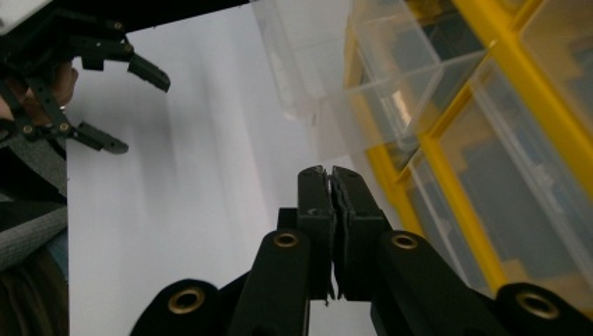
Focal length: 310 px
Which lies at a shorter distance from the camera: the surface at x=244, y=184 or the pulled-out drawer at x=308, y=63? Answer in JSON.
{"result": "surface at x=244, y=184"}
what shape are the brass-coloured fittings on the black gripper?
round, like rings
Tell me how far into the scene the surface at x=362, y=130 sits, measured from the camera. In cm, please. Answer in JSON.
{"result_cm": 18.9}
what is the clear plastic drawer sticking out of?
the yellow-framed drawer unit
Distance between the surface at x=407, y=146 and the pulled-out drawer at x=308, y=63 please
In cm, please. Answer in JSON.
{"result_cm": 21.7}
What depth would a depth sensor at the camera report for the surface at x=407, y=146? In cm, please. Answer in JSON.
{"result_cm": 24.2}
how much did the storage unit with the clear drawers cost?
can't tell its price from a photo.
